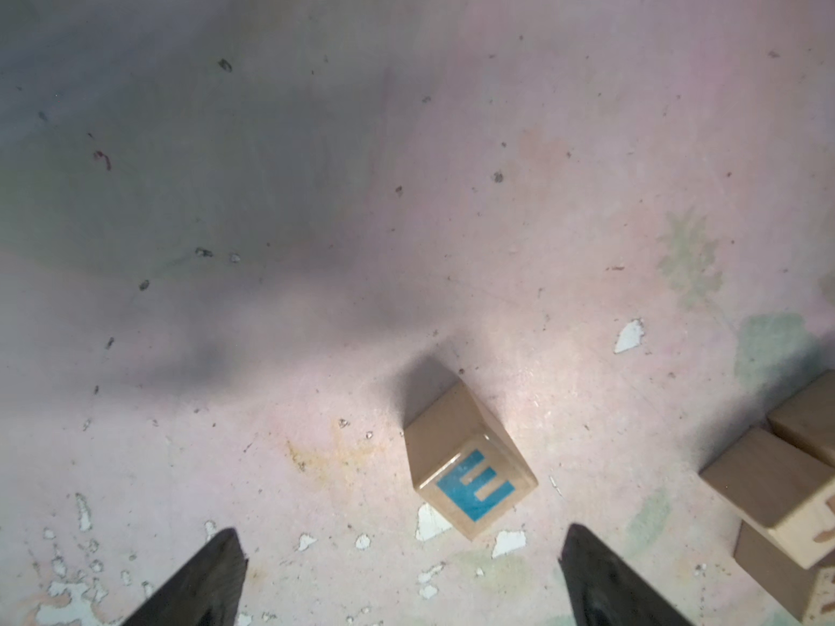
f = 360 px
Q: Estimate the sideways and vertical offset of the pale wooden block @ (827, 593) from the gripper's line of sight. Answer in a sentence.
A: The in-plane displacement between the gripper axis and the pale wooden block @ (827, 593) amounts to 16.2 centimeters to the right and 5.7 centimeters down.
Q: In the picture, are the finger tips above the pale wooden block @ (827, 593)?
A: Yes.
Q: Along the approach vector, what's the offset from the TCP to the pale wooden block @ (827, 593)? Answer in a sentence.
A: Ignoring sideways offset, the pale wooden block @ (827, 593) is ahead of the fingertips along the tool axis by 1.7 centimeters.
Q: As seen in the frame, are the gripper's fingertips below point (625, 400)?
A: Yes.
